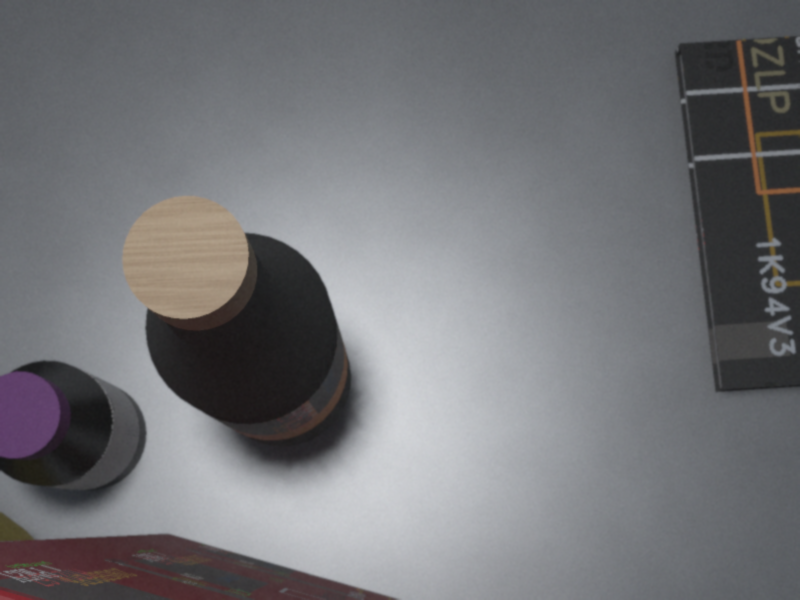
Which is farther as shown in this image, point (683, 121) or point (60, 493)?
point (683, 121)

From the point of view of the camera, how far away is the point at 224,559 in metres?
0.425

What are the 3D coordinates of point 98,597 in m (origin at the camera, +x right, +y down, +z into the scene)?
(-0.061, 0.060, 0.230)

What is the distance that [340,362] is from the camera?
412 mm

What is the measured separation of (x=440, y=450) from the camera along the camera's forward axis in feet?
1.610

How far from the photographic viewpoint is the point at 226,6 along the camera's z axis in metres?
0.530

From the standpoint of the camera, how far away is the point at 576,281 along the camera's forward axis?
0.505 metres

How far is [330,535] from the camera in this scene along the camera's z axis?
1.587 feet

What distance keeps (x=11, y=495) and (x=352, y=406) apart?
0.151 metres

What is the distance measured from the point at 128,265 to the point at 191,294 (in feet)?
0.055

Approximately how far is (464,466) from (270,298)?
20.1cm

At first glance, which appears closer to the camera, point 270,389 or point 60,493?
point 270,389

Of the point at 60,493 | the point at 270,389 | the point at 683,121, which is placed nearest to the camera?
the point at 270,389

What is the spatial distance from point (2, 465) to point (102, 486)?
68mm

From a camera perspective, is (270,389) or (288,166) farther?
(288,166)

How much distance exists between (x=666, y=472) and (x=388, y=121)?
0.199m

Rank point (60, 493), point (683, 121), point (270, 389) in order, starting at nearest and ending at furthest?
point (270, 389) → point (60, 493) → point (683, 121)

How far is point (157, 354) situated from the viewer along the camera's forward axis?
34.8 cm

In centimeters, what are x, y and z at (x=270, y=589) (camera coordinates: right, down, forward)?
(-4.1, 9.1, 35.5)

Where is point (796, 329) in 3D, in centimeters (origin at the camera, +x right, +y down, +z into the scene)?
(17.1, 1.3, 49.0)

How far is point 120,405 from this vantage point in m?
0.452

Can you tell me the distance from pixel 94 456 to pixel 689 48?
0.313 meters

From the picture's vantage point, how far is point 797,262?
495mm
